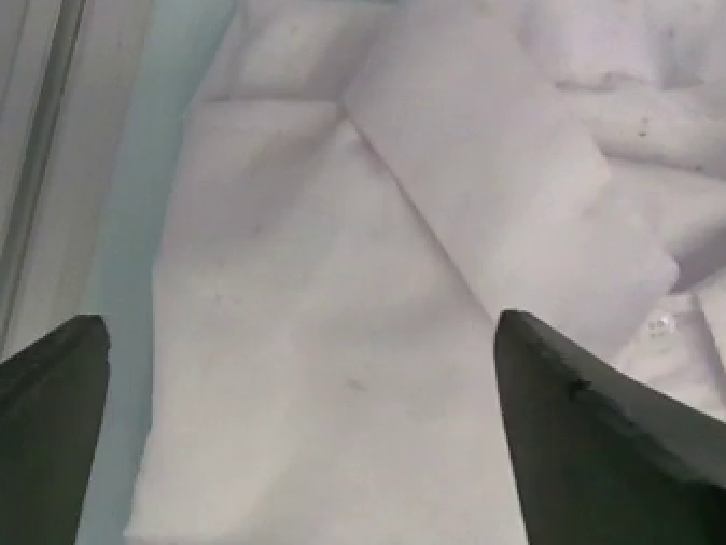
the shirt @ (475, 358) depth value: 25.0 cm
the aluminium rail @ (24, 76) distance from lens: 23.4 cm
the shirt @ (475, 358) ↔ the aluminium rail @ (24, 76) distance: 15.4 cm
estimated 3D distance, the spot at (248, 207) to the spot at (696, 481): 17.7 cm
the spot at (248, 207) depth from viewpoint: 24.0 cm
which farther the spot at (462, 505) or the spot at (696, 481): the spot at (462, 505)
